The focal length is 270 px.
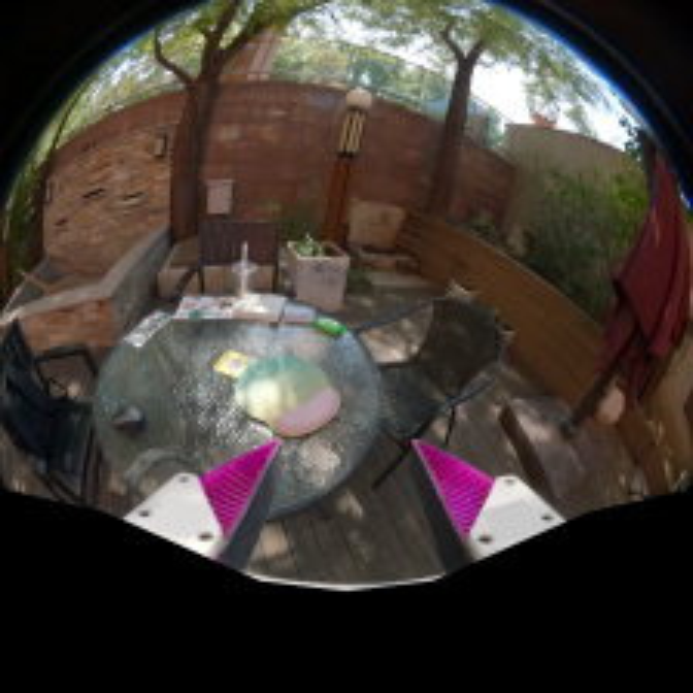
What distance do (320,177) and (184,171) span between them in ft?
6.00

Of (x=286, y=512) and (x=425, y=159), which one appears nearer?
(x=286, y=512)

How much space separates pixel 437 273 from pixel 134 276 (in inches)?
133.69

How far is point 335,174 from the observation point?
2.13m

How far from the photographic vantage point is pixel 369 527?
100.3cm

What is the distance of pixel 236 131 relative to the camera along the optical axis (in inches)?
92.18

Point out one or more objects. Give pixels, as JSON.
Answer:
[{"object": "round glass table", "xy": [140, 397]}]

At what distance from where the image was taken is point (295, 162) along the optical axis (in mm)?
2910

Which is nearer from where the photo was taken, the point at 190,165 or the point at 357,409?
the point at 357,409

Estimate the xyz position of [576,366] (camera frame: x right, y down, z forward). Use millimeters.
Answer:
(1991, 182, 1682)

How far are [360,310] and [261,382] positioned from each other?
198.1 centimetres

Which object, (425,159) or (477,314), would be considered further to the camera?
(425,159)

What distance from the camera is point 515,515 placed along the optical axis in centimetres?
6.8

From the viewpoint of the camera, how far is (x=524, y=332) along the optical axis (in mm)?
2222

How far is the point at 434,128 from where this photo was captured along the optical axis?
301.7 cm

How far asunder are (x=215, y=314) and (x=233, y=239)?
2.499ft

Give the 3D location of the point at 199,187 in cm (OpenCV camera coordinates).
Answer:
(-189.2, -203.2, 263.0)

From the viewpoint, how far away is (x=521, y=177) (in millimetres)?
3614
